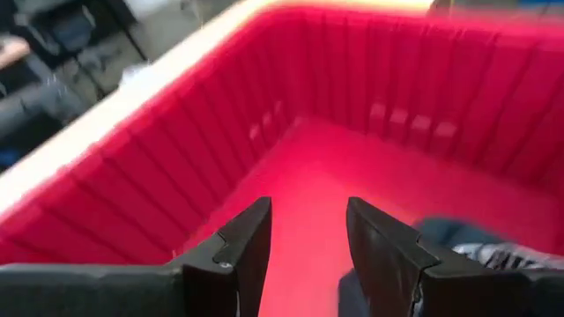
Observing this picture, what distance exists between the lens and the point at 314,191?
0.397m

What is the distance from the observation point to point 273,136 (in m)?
0.457

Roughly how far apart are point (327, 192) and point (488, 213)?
0.609ft

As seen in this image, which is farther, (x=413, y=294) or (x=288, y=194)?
(x=288, y=194)

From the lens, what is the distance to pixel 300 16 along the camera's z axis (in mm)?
340

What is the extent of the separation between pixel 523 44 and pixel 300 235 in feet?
0.947

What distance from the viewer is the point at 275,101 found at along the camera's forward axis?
43.1 centimetres

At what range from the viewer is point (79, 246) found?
11.00 inches

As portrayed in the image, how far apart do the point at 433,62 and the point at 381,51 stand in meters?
0.055

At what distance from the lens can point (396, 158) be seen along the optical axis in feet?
1.271

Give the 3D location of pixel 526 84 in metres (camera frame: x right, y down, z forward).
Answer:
(0.211, -0.068, 0.246)

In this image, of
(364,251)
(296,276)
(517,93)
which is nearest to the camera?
(364,251)

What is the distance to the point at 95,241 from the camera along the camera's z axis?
290 millimetres

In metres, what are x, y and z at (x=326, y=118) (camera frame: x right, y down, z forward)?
(0.066, -0.068, 0.451)

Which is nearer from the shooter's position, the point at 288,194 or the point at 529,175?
the point at 529,175

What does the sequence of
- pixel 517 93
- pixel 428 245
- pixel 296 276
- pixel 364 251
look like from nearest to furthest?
pixel 428 245 → pixel 364 251 → pixel 517 93 → pixel 296 276

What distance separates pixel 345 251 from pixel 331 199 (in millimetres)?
73

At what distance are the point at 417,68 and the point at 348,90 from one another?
0.324 feet

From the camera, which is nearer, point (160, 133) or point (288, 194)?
point (160, 133)

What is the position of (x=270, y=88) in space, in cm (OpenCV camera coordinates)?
(-2.1, -10.7, 41.7)

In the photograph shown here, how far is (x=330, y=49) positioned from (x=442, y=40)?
12.9 centimetres

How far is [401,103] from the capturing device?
34.2cm

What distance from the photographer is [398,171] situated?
376mm
